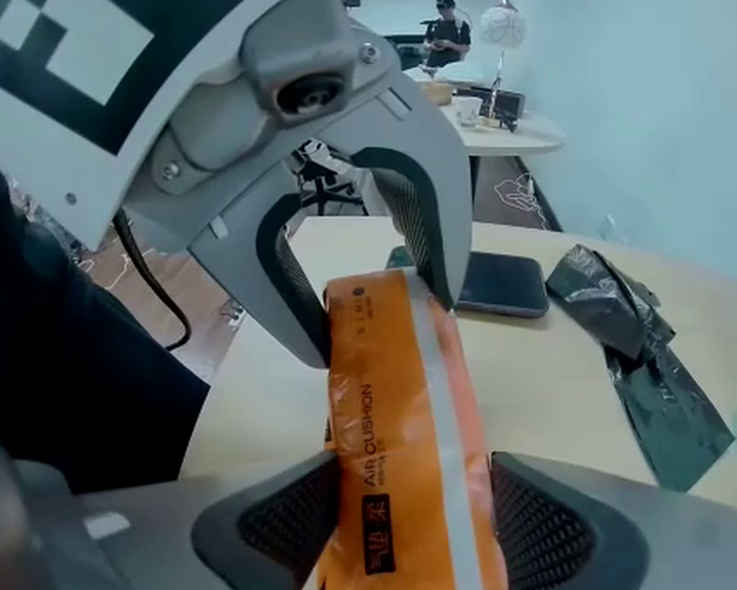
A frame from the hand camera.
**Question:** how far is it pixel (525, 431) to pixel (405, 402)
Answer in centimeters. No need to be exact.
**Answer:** approximately 12 cm

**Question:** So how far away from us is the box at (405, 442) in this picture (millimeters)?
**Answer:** approximately 88 mm

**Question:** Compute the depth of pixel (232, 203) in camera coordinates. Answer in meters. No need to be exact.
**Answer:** approximately 0.11 m

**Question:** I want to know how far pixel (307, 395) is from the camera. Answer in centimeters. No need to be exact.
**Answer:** approximately 20 cm

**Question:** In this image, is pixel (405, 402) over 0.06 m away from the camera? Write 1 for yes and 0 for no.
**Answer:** 1

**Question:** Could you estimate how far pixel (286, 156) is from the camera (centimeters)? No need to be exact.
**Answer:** approximately 11 cm

